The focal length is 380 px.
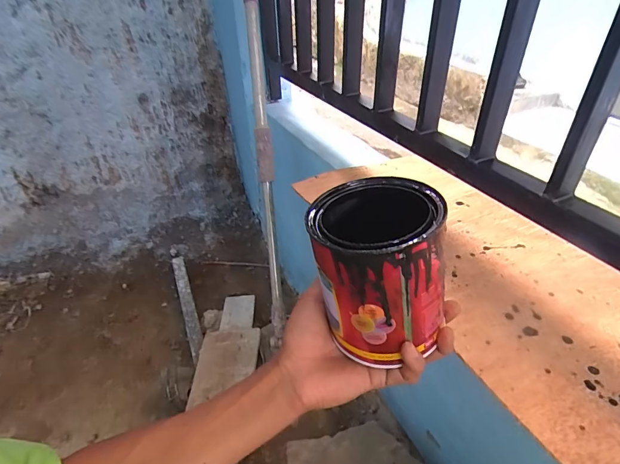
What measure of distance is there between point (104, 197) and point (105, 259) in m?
0.206

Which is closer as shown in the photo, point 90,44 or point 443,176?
point 443,176

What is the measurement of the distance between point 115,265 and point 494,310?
1115mm

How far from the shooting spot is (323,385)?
0.315 meters

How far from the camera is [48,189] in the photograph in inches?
46.04

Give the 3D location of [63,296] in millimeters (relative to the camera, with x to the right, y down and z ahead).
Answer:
(-711, 186, 1093)

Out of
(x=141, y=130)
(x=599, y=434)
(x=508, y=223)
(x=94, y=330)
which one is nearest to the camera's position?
(x=599, y=434)

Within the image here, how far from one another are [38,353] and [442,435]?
0.943 m

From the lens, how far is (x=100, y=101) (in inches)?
44.13

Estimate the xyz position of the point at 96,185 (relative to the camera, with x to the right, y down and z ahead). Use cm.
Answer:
(-69.1, -15.2, 123.0)

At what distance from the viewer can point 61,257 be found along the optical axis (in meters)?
1.182

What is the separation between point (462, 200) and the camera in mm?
612

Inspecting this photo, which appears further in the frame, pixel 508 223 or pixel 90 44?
pixel 90 44

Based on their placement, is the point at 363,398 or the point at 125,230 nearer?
the point at 363,398

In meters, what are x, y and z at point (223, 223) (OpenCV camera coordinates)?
(-0.312, -0.031, 1.375)

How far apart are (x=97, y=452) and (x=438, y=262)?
1.091 feet

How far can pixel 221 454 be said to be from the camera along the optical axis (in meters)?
0.319

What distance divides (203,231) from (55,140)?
0.509 m

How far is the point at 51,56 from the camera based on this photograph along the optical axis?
101.7 centimetres

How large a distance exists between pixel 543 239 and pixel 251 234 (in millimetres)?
968

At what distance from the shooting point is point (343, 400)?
1.032 feet

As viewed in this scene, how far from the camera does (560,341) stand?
0.385 meters

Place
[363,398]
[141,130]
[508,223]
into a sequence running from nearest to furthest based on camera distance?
1. [508,223]
2. [363,398]
3. [141,130]
